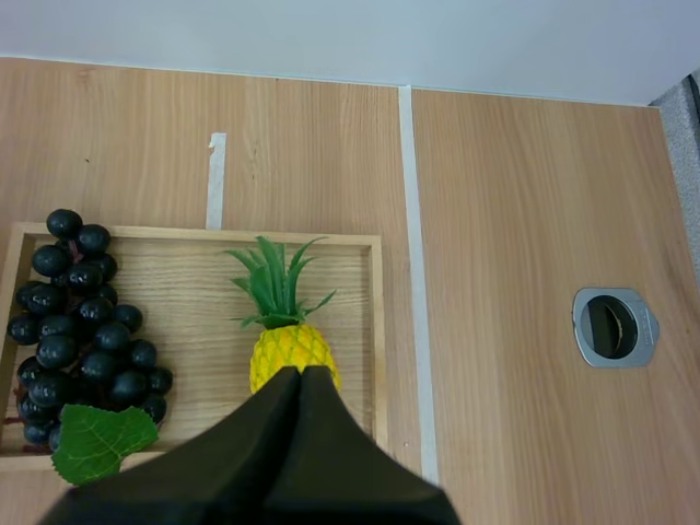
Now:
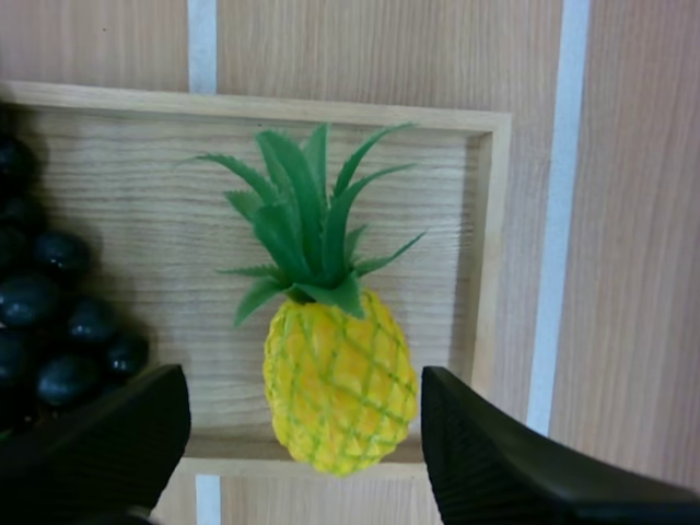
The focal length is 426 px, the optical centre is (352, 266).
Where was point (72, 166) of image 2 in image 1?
[135, 271]
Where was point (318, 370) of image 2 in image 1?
[283, 357]
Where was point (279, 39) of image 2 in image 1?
[257, 204]
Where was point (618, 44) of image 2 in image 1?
[435, 204]
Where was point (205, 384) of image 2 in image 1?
[206, 405]
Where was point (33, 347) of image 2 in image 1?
[116, 361]
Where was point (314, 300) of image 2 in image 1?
[280, 325]
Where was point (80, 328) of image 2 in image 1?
[137, 357]
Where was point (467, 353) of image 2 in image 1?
[372, 374]
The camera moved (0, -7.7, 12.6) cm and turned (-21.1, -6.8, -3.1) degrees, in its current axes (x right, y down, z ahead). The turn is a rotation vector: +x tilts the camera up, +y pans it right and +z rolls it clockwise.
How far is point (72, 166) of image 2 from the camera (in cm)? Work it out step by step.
Same point in image 1: (135, 271)
Lens distortion: small
Without the rotation = (135, 271) rotated by (21.1, 6.8, 3.1) degrees = (188, 100)
Parallax in x = 188 - 72 = 116 px
Pixels from centre = 188 - 352 = -164 px
Depth = (focal length · move right - pixels from centre · move ahead) / parallax = (426 · 0 - (-164) · 12.6) / 116 = (0 - (-2066.4)) / 116 = 2066.4 / 116 = 17.8 cm
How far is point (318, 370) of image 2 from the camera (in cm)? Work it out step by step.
Same point in image 1: (283, 357)
Lens distortion: small
Without the rotation = (283, 357) rotated by (21.1, 6.8, 3.1) degrees = (335, 196)
Parallax in y = 196 - 370 = -174 px
Pixels from centre = 196 - 266 = -70 px
Depth = (focal length · move down - pixels from centre · move ahead) / parallax = (426 · (-7.7) - (-70) · 12.6) / (-174) = (-3280.2 - (-882)) / (-174) = -2398.2 / (-174) = 13.8 cm
